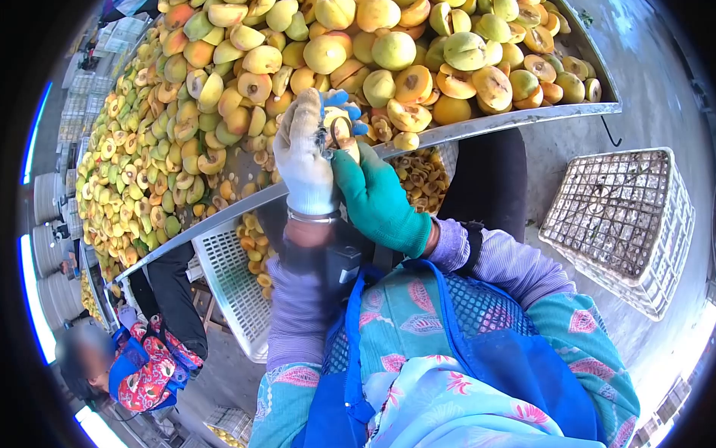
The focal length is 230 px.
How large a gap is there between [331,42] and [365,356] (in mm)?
380

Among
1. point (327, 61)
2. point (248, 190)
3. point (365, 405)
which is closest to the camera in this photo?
point (365, 405)

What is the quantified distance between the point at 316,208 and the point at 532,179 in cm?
79.5

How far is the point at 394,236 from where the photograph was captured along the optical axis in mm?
231

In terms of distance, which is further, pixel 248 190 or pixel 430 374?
pixel 248 190

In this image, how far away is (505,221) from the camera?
1.098 ft

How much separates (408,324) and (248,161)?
1.295 ft

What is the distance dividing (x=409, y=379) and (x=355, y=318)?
0.09 metres

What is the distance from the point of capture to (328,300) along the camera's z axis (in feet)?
0.86

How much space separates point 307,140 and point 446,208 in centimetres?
30.1

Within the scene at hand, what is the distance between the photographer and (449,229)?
0.24 metres

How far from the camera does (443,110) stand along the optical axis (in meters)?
0.30

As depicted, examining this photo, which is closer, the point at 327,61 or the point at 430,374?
the point at 430,374

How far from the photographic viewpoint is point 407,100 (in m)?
0.28

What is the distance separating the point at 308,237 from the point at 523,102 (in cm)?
36.4

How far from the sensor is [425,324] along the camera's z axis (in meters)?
0.20

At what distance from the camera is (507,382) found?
0.354 ft

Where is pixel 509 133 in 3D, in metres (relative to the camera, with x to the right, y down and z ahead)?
(0.274, -0.168, 0.340)

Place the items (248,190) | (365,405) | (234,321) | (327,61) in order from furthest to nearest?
(234,321)
(248,190)
(327,61)
(365,405)

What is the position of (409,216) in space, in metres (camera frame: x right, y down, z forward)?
(0.052, -0.008, 0.234)

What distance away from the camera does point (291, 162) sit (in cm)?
19.4

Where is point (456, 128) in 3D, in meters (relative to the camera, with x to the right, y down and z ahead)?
(0.131, -0.130, 0.277)
